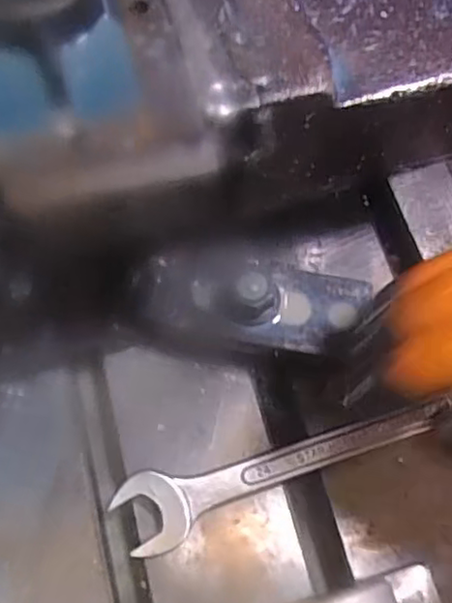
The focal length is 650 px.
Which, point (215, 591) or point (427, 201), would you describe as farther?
point (427, 201)

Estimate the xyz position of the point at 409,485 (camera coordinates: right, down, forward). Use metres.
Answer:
(0.106, 0.106, 0.370)

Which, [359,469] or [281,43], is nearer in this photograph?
[281,43]

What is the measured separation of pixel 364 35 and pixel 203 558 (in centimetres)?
27.9

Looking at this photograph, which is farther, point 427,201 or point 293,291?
point 427,201

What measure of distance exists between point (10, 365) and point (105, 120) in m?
0.201

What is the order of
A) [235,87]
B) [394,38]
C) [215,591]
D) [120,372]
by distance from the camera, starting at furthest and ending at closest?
1. [120,372]
2. [215,591]
3. [394,38]
4. [235,87]

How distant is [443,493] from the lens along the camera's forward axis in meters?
0.368

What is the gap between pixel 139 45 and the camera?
0.852ft

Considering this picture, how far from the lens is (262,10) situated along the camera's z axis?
275 millimetres

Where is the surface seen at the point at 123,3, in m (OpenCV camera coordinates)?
(-0.042, -0.123, 0.270)

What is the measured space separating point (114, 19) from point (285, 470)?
0.802 ft

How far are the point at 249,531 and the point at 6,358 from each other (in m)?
0.177

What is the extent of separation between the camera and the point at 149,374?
404 mm

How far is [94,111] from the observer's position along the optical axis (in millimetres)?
253

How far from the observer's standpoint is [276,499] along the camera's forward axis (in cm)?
37.1

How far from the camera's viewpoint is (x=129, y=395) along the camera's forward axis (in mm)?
397

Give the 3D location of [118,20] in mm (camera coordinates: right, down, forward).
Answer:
(-43, -113, 263)

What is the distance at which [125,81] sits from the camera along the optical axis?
10.07 inches

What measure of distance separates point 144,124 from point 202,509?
21.7cm

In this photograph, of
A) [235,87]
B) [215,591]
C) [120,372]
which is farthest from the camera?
[120,372]

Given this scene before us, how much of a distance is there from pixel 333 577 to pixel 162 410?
0.135 m

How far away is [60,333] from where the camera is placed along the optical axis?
1.293 feet
